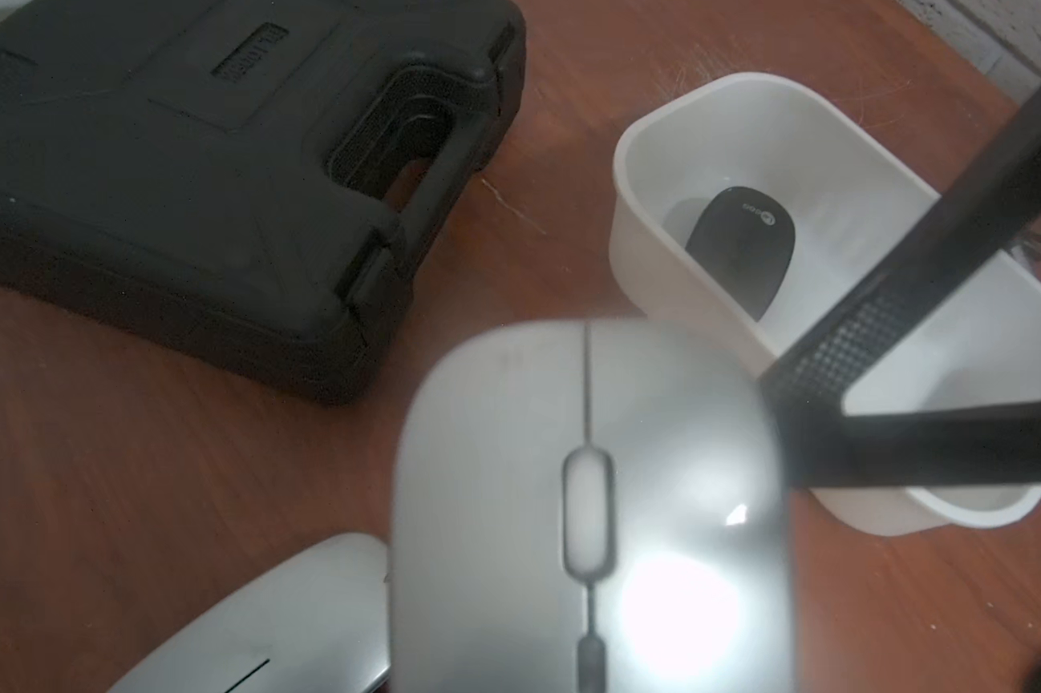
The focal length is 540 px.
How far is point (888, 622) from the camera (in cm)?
26.3
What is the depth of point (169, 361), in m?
0.244
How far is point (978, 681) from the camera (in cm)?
26.0
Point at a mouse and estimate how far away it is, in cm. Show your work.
Pixel: (596, 635)
Edges: (390, 595), (791, 595)
Apparent size = 791 - 390 = 401 px
Real size ≈ 4.8 cm
Depth = focal length × real size / apparent size = 540 × 4.8 / 401 = 6.5 cm
